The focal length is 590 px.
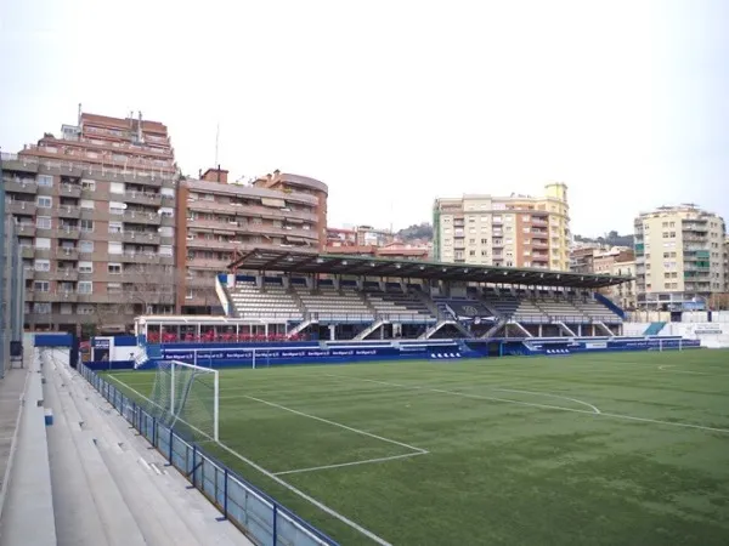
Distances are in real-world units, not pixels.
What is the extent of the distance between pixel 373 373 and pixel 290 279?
29.0 metres

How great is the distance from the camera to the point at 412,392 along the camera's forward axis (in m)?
28.4

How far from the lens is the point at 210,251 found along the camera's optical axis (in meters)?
79.7

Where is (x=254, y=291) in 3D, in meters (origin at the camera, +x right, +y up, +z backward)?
(-11.35, -1.94, -61.22)

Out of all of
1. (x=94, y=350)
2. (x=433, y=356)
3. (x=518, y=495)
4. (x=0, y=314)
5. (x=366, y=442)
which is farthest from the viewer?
(x=433, y=356)

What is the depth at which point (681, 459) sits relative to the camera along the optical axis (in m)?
14.3

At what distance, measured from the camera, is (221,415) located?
2181cm

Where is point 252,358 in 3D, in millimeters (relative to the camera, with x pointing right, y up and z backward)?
(-8827, -6727, -46562)

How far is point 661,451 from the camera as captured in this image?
15.2m

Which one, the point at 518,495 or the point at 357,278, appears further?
the point at 357,278

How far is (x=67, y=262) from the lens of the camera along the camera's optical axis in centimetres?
7012

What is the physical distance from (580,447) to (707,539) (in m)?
6.72

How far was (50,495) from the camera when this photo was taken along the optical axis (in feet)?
29.8

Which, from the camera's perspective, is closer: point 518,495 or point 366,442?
point 518,495

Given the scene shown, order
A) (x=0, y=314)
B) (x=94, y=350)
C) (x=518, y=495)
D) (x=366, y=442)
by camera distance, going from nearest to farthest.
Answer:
(x=518, y=495) → (x=366, y=442) → (x=0, y=314) → (x=94, y=350)

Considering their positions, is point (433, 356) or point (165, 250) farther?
point (165, 250)

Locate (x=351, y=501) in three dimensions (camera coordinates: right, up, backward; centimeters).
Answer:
(-24, -432, -1117)

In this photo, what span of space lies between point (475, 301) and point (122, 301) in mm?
43209

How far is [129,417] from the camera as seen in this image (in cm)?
1925

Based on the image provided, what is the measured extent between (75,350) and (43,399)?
25.3m

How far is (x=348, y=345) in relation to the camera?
52.1 metres

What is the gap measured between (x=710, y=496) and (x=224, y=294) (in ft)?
174

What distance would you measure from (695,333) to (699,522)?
73.9 m
